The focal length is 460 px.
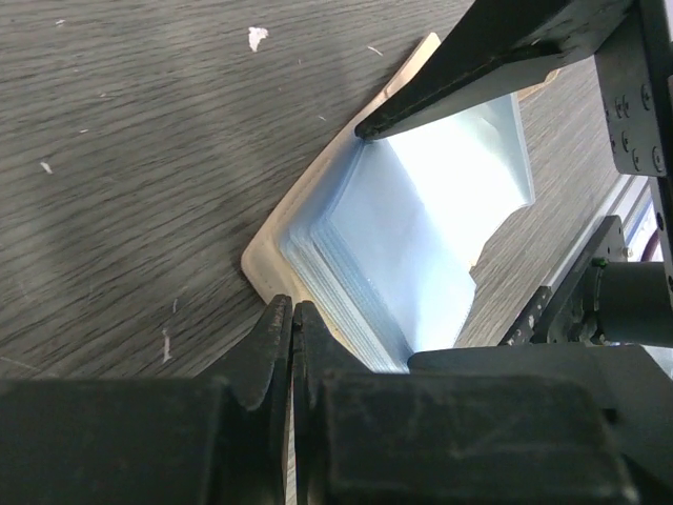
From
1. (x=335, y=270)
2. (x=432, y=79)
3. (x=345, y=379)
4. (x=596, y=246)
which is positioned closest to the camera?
(x=345, y=379)

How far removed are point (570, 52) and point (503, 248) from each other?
0.164 m

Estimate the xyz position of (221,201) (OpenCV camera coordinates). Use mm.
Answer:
(-36, -16, 141)

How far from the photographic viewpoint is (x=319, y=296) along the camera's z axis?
0.158 meters

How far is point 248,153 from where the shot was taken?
149 millimetres

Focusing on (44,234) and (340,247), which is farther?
(340,247)

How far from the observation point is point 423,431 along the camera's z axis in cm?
3.2

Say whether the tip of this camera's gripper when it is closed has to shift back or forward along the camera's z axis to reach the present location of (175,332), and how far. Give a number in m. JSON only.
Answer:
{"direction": "back", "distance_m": 0.020}

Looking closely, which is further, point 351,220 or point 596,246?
point 596,246

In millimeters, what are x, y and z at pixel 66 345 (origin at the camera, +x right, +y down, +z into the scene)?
(-67, 23, 107)

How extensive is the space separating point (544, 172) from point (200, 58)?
0.270 m

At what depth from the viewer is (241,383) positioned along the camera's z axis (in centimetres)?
7.9

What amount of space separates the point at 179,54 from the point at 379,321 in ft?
0.366

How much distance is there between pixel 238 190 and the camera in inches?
5.71

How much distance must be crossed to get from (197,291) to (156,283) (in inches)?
0.53

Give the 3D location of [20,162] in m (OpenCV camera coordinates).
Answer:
(-0.074, -0.021, 0.100)

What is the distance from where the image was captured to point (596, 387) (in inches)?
5.21

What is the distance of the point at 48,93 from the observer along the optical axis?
105 millimetres

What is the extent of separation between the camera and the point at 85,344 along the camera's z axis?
0.362 ft

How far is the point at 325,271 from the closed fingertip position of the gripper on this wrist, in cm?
1.7

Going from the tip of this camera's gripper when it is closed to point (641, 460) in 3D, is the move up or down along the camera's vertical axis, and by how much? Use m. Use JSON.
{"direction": "down", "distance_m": 0.025}

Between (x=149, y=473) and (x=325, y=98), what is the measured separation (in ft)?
0.537

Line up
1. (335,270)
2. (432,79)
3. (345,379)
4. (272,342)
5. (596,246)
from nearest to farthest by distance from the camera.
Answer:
(345,379) → (272,342) → (432,79) → (335,270) → (596,246)

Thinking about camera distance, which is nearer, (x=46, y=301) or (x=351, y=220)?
(x=46, y=301)

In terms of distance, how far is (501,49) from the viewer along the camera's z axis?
113mm

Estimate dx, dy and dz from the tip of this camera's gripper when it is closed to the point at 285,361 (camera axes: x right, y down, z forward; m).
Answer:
(0.005, 0.004, -0.055)

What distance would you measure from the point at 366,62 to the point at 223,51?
0.072 metres
